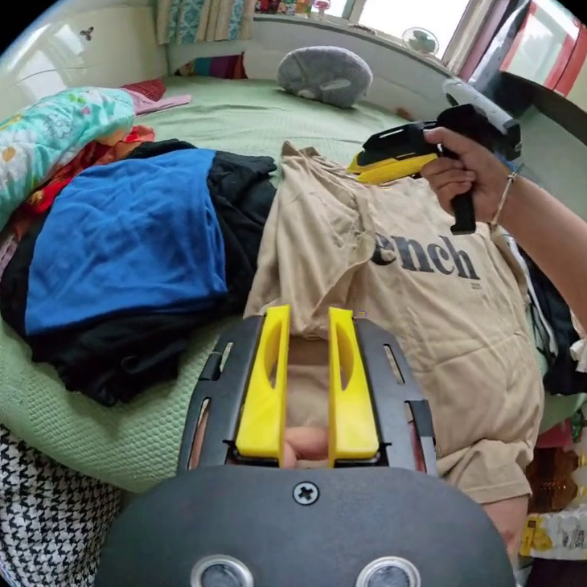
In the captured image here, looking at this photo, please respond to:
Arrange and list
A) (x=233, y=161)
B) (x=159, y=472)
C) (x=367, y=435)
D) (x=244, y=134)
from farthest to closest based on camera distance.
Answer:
(x=244, y=134)
(x=233, y=161)
(x=159, y=472)
(x=367, y=435)

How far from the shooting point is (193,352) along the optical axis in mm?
203

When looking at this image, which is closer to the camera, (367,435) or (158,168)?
(367,435)

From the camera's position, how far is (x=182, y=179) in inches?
8.88

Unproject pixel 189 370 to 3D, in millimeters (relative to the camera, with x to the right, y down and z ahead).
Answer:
(-100, 70, 195)

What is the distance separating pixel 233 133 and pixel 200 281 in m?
0.469

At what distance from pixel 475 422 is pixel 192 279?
367 millimetres

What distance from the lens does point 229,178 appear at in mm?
273

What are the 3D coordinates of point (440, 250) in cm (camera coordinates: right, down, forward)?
(25.2, -8.2, 34.1)

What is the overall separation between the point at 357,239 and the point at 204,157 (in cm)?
24.4

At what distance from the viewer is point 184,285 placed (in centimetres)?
19.4

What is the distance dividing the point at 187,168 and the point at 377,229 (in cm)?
27.7

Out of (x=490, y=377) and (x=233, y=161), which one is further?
(x=233, y=161)

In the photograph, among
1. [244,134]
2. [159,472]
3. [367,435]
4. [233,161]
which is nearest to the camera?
[367,435]

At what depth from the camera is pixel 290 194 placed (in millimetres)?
295

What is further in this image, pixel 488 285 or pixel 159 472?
pixel 488 285

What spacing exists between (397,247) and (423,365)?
17.9 centimetres

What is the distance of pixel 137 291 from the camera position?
176 mm

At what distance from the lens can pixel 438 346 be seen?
240 millimetres

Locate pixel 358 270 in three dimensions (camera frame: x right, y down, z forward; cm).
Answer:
(7.8, -2.9, 27.0)

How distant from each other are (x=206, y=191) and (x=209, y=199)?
1.3 centimetres

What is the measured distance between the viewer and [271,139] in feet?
1.484

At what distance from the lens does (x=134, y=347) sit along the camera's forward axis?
162 millimetres
